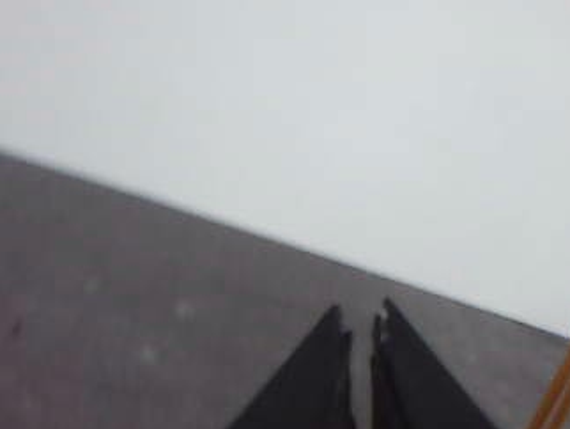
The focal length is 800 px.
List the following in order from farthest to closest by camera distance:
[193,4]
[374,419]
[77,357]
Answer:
[193,4]
[77,357]
[374,419]

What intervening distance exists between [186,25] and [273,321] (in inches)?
10.56

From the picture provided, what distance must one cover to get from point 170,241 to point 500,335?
13.24 inches

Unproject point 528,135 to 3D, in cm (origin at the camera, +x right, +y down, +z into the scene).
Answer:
(22.7, -7.3, 73.3)

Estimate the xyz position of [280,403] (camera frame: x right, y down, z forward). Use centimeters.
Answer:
(0.0, 2.2, 9.7)

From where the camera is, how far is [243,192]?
75.5cm

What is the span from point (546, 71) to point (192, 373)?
1.374 feet

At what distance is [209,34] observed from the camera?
27.76 inches

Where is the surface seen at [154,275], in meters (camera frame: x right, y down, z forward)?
(-0.098, 0.045, 0.630)

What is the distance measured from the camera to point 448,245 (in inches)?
30.42

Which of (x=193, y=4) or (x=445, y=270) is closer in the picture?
(x=193, y=4)

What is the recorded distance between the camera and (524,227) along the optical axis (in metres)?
0.77

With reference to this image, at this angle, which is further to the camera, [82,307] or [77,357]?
[82,307]

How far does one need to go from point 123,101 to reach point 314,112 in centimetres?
17.0

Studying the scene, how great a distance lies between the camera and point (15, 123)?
0.73m

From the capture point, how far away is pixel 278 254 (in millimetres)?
775

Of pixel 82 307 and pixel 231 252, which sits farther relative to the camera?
pixel 231 252

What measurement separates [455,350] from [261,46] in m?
0.32

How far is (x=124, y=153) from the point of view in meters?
0.74

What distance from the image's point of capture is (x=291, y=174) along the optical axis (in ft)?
2.46

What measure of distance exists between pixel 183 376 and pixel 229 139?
10.98 inches

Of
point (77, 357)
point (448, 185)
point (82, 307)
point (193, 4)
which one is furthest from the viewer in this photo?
point (448, 185)

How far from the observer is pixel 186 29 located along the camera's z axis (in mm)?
703
